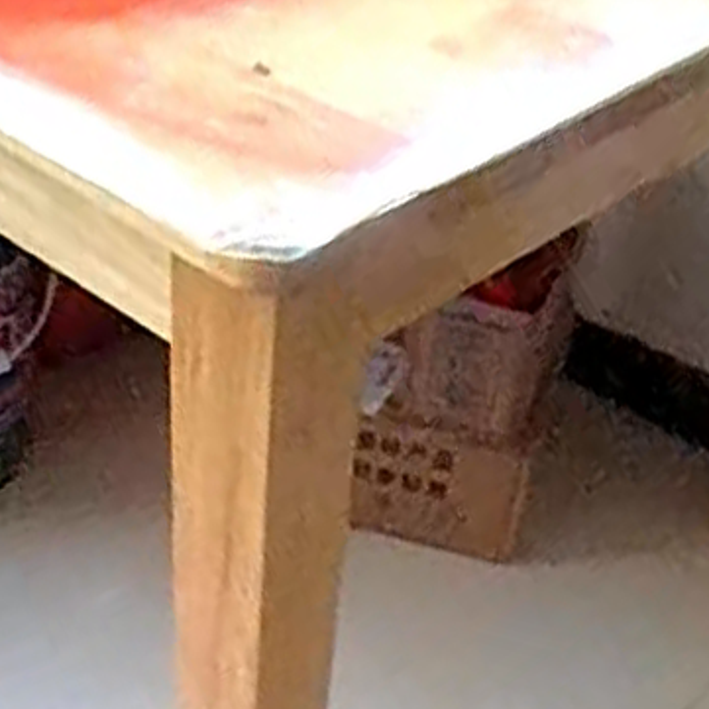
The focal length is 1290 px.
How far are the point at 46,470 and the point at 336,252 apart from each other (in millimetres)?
929

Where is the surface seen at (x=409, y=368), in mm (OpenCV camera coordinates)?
(50, 14, 1217)

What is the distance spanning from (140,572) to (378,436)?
0.35 m

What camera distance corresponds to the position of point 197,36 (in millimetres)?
615

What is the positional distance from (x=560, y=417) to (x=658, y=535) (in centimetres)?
15.7

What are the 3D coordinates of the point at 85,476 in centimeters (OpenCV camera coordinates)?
(-28.4, 12.9, 134.4)

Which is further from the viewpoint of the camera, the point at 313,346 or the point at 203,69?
the point at 203,69

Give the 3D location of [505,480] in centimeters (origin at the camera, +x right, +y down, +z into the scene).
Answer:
(14.8, 12.5, 128.8)

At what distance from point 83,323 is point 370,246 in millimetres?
808

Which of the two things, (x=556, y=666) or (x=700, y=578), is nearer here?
(x=556, y=666)

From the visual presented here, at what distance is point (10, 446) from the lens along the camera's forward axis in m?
1.28

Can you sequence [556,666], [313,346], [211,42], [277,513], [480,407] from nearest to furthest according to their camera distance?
[313,346] < [277,513] < [211,42] < [556,666] < [480,407]

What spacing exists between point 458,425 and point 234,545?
684mm

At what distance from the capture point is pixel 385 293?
1.699 feet

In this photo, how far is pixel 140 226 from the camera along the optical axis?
0.50 metres

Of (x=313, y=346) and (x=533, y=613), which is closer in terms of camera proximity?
(x=313, y=346)

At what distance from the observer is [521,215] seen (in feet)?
1.84

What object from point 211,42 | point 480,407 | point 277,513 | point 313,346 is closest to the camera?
point 313,346

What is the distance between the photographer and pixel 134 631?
1.44 m

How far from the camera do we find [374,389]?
1229 mm

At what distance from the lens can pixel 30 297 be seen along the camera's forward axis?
1.17 m

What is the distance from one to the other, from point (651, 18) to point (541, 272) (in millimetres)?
571

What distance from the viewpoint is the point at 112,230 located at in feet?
1.69
